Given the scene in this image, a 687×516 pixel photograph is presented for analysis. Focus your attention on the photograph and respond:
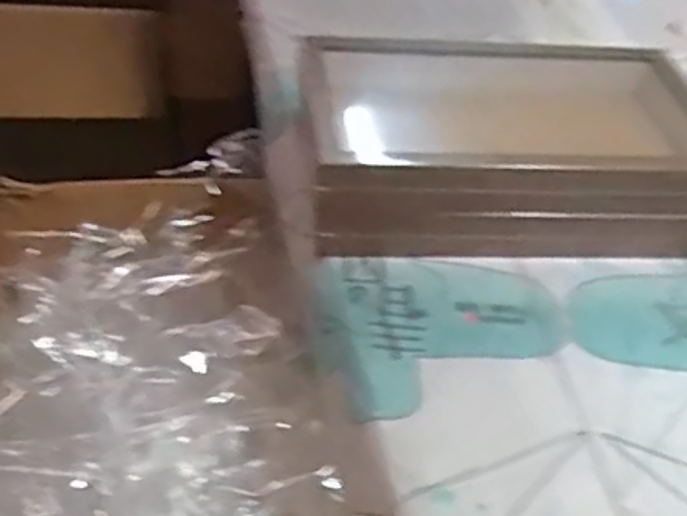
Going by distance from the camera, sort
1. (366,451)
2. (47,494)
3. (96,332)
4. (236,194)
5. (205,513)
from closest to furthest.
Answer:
(366,451)
(47,494)
(205,513)
(96,332)
(236,194)

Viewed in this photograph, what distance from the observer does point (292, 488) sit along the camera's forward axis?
2.212 ft

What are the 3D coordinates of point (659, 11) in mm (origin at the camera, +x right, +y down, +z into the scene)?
(416, -323, 1152)

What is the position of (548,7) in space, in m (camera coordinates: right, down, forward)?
(0.275, -0.335, 1.174)

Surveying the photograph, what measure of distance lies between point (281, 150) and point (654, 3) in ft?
1.974

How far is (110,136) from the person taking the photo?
1.424 metres

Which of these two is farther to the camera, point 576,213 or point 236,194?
point 236,194

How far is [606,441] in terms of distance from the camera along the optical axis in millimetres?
580

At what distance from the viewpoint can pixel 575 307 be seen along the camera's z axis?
68.5 cm

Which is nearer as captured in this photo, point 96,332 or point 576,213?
point 576,213

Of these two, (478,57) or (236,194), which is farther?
(236,194)

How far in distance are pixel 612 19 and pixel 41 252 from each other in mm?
779

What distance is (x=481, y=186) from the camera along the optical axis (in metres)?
0.672

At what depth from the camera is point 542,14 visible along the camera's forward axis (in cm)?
116.4

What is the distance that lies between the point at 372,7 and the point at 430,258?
1.568 feet

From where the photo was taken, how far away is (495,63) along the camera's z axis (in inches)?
30.40

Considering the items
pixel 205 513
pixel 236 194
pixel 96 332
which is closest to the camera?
pixel 205 513

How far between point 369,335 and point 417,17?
0.599 meters

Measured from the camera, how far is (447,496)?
53.5 centimetres

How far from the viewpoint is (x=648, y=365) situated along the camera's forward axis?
64.6 centimetres

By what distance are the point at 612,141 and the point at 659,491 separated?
0.355m

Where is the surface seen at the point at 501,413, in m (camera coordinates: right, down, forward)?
(0.110, 0.107, 0.596)

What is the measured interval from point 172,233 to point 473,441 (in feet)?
1.323
